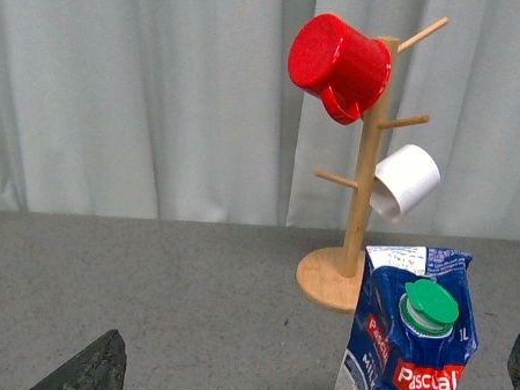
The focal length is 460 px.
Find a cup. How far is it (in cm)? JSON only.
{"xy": [342, 66], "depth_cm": 38.8}
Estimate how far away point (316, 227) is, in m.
0.708
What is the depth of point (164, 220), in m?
0.702
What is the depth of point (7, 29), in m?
0.567
